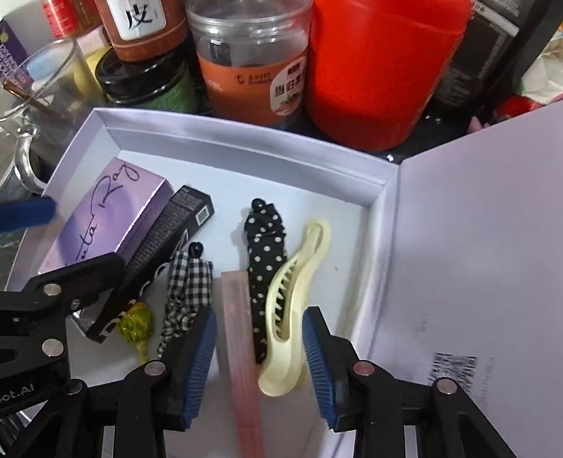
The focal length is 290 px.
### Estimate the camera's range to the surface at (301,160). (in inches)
6.9 in.

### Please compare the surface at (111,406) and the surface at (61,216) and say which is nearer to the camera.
The surface at (111,406).

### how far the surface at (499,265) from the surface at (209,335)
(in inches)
4.4 in.

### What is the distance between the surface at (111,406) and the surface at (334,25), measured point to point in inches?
8.1 in.

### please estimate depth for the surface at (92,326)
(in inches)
4.9 in.

